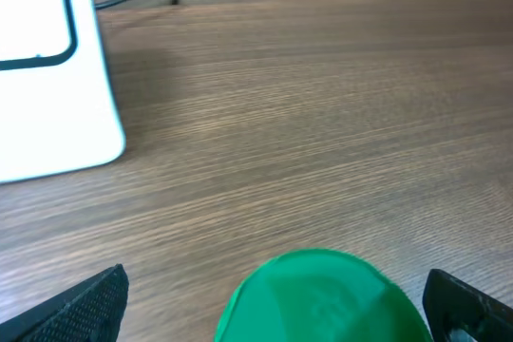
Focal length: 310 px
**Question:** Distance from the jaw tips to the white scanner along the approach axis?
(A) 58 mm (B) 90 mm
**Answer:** B

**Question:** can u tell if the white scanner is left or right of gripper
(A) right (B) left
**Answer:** B

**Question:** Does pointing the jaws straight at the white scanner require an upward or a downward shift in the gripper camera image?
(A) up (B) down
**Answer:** A

